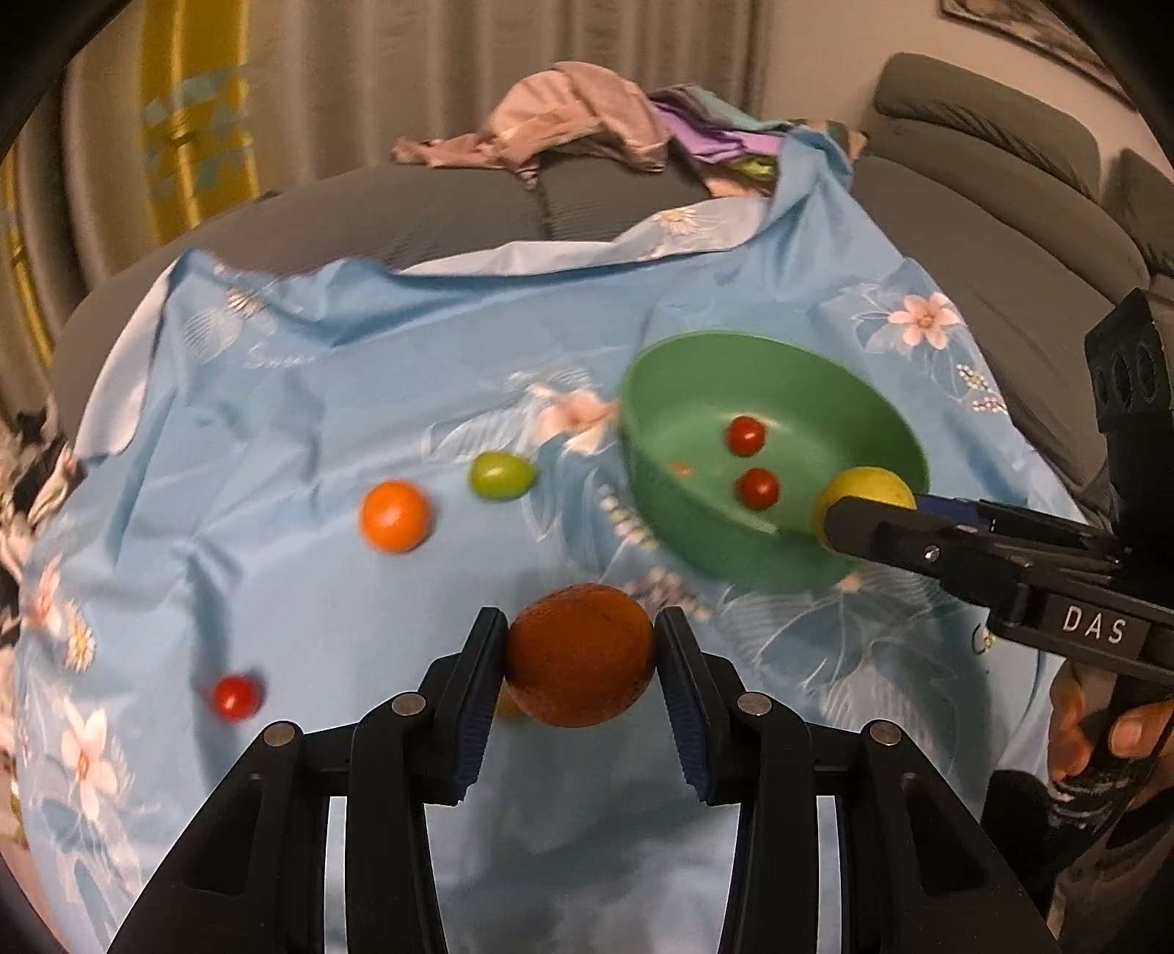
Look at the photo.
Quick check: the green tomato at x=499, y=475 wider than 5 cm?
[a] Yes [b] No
b

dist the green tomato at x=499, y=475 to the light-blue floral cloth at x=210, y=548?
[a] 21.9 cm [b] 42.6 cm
a

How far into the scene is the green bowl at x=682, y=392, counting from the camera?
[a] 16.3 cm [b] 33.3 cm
b

